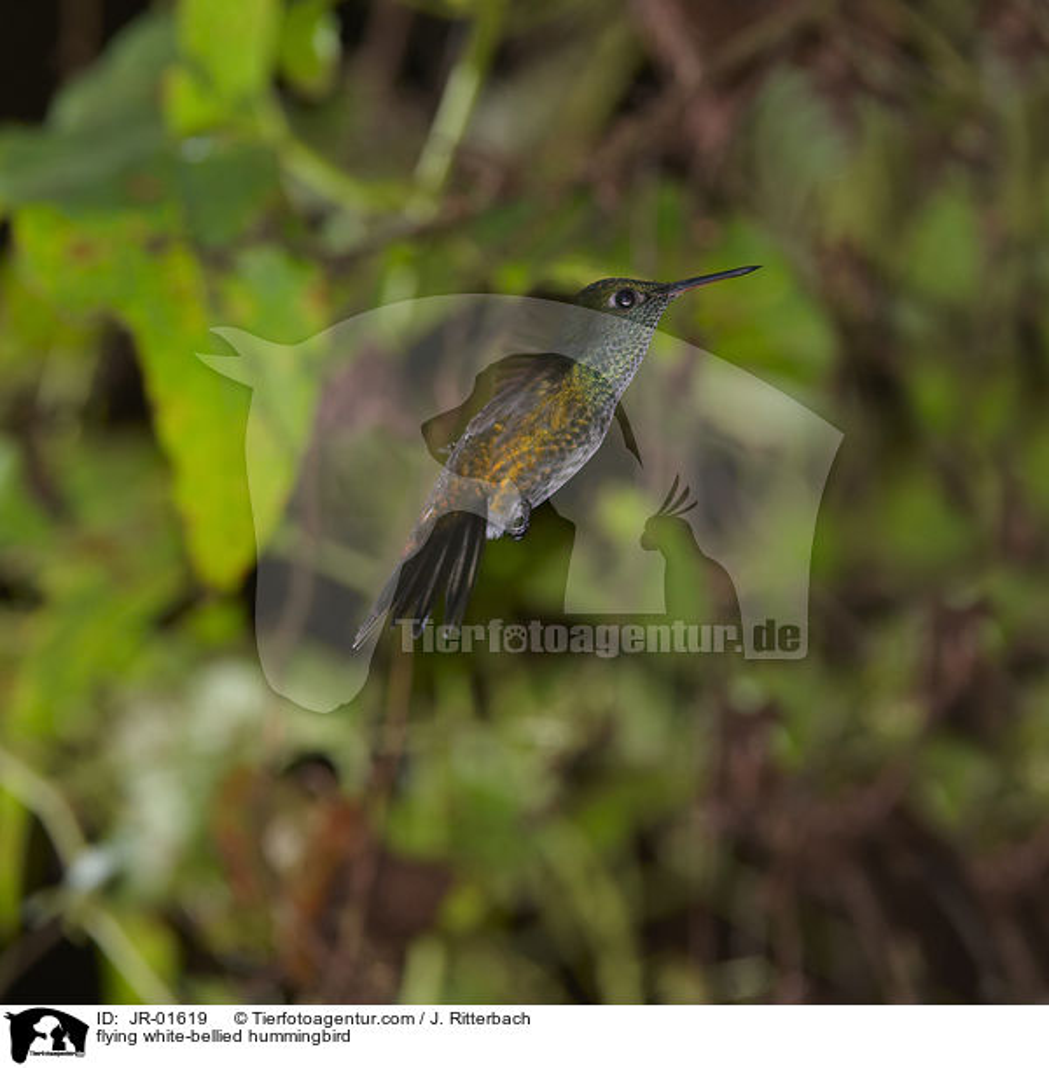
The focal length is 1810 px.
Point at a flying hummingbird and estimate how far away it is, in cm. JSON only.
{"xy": [525, 444], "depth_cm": 29.8}
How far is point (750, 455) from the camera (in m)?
0.40
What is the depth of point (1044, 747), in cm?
44.4
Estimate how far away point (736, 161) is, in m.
0.42
